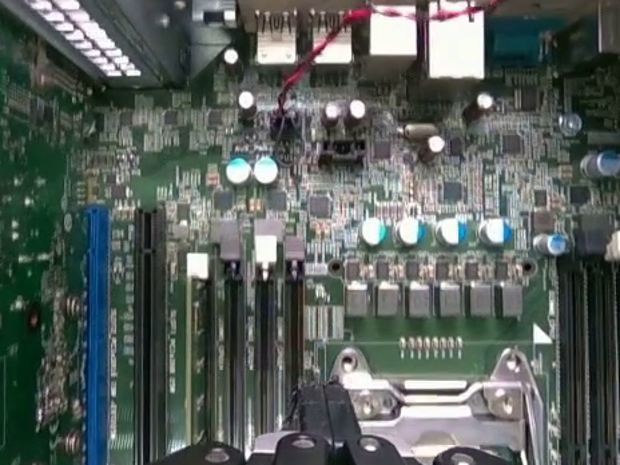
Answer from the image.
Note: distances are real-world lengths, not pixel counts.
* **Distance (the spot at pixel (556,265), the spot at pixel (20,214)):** 16.7 cm
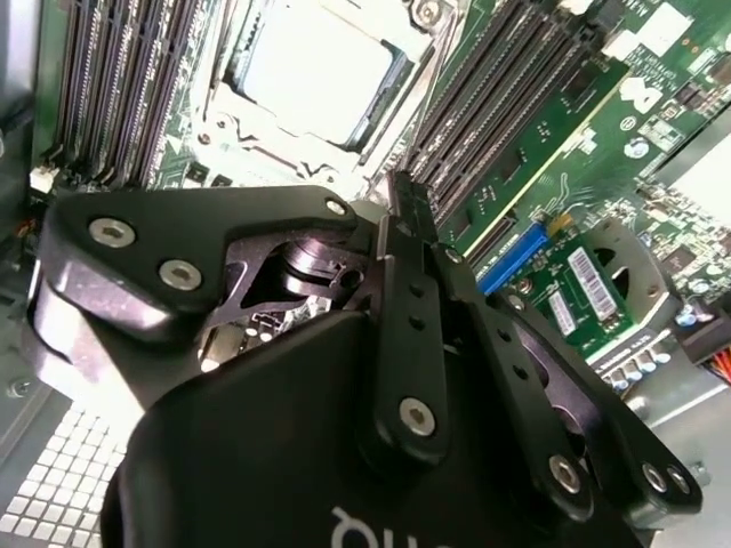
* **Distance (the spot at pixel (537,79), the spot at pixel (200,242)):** 13.4 cm
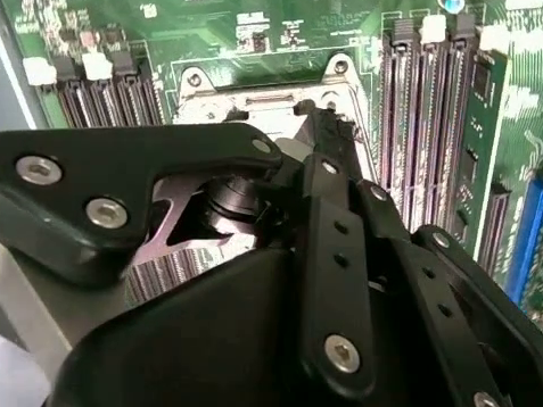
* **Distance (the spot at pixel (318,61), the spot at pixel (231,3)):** 3.7 cm
